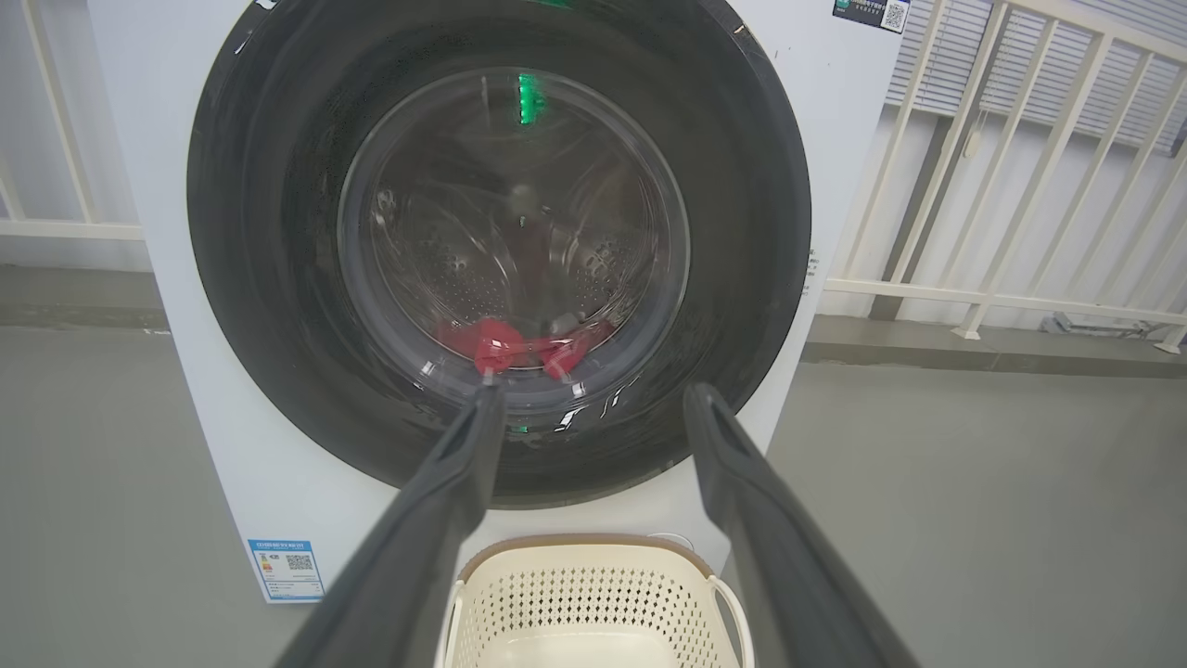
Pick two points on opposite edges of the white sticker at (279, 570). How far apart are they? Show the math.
Actual size ~ 7.0 cm
Opposite edges: (257, 570), (317, 570)
Size in pixels = 317 - 257 = 60 px
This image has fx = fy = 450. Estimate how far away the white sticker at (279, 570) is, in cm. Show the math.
Depth = focal length * actual size / size in pixels = 450 * 7.0 / 60 = 52.5 cm
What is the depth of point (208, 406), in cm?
42.5
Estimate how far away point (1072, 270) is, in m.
1.664
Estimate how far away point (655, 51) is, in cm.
31.3
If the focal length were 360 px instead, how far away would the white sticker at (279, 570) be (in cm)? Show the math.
Depth = focal length * actual size / size in pixels = 360 * 7.0 / 60 = 42.0 cm
